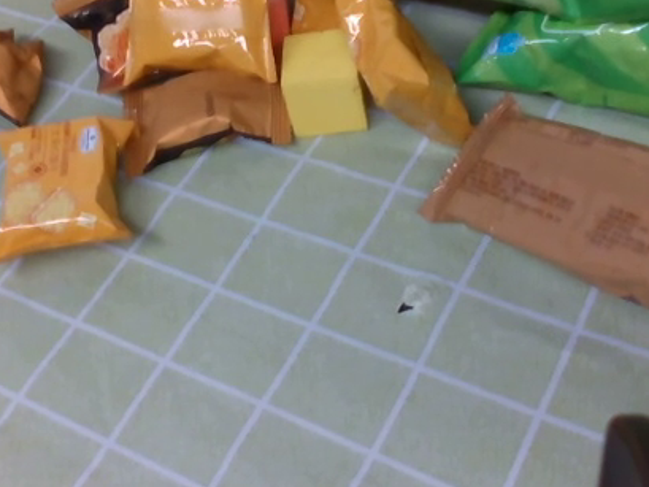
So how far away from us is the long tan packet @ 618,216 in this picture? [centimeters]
Approximately 35.4 cm.

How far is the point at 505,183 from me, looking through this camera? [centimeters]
Around 39.1 cm.

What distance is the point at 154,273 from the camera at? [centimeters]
Roughly 41.7 cm from the viewpoint.

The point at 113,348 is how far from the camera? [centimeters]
That's 39.8 cm.

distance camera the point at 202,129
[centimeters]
That's 44.5 cm.

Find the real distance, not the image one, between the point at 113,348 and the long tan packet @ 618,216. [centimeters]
Around 20.5 cm, point to point.

